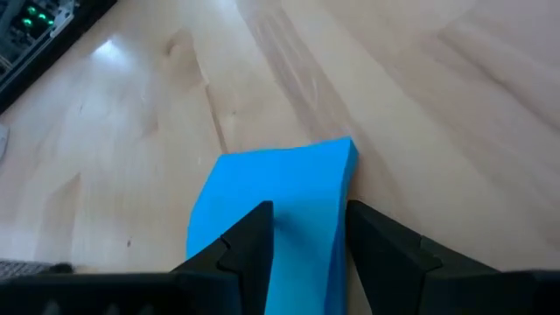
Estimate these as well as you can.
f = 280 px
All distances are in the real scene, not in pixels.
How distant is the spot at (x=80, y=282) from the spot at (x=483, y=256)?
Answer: 0.090 m
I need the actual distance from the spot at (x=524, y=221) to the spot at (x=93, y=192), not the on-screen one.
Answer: 0.221 m
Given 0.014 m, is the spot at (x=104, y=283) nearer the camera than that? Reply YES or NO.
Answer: NO
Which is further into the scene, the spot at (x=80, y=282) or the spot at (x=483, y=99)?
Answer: The spot at (x=483, y=99)
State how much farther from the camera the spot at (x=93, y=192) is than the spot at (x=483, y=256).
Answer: 0.111 m
